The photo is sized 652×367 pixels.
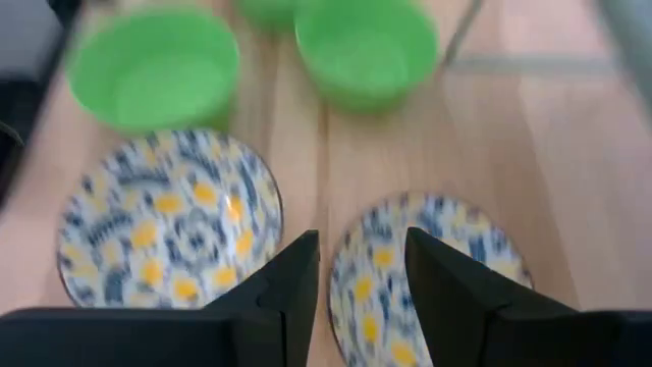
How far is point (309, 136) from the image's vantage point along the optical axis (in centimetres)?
27.9

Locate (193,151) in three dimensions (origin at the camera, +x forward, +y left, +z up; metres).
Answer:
(0.214, 0.089, 0.021)

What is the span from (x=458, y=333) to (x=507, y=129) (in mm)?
281

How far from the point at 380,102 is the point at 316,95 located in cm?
6.2

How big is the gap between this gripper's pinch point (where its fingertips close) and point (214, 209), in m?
0.144

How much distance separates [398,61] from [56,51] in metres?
0.312

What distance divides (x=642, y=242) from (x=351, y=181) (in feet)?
0.803

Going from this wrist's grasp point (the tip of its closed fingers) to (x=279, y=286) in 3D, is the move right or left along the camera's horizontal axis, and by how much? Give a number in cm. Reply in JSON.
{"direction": "left", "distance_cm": 2.0}

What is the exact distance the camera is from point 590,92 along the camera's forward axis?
0.327 meters

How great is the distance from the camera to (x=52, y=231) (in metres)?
0.230

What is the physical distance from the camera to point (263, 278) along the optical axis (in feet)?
0.229

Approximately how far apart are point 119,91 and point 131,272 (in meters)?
0.157

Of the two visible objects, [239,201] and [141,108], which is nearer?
[239,201]

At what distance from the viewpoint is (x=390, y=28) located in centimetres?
30.9

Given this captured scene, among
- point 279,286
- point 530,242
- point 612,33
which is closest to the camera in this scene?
point 279,286

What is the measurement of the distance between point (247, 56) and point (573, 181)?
1.035 feet

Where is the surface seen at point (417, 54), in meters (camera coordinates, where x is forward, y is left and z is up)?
(0.291, -0.079, 0.115)

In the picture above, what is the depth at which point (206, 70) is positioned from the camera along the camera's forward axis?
28.6 cm

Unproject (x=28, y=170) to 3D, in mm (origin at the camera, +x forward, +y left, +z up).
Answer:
(245, 227, 10)

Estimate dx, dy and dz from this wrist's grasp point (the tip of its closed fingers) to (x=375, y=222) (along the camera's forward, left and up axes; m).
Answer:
(0.097, -0.019, -0.006)

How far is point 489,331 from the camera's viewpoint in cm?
5.9

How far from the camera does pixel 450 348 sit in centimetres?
7.4

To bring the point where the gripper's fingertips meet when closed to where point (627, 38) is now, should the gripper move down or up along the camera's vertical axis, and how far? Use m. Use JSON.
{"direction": "up", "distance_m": 0.084}

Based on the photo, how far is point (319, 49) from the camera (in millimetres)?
307

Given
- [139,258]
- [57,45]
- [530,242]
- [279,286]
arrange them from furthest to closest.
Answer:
[57,45], [530,242], [139,258], [279,286]

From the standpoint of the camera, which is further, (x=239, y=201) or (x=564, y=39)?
(x=564, y=39)

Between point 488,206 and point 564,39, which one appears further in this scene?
point 564,39
